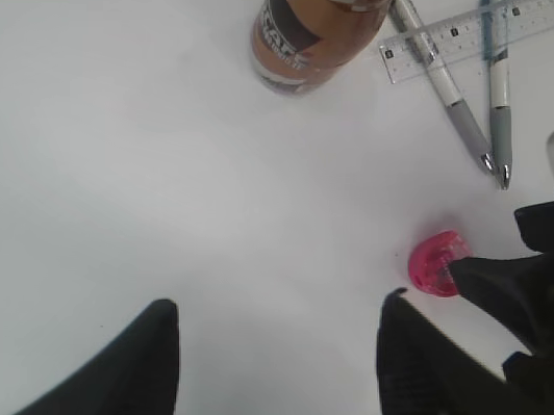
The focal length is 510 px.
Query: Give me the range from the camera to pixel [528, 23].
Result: 36.0 centimetres
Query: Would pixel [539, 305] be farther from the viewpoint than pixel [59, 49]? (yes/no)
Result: no
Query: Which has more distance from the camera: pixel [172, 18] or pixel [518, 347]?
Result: pixel [518, 347]
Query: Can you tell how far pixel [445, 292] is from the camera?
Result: 32.9 centimetres
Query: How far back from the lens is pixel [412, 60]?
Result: 34.1 centimetres
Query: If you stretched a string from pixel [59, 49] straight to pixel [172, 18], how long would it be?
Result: 6.8 centimetres
